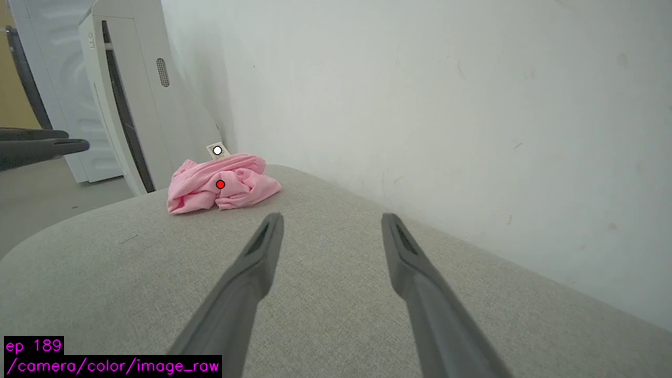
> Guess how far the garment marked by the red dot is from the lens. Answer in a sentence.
Measured from the camera, the garment marked by the red dot is 390 millimeters away.
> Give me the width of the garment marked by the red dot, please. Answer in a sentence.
For the garment marked by the red dot, the width is 77 millimeters.
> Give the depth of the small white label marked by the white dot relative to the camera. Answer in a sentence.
From the viewpoint of this photo, the small white label marked by the white dot is 401 millimeters away.
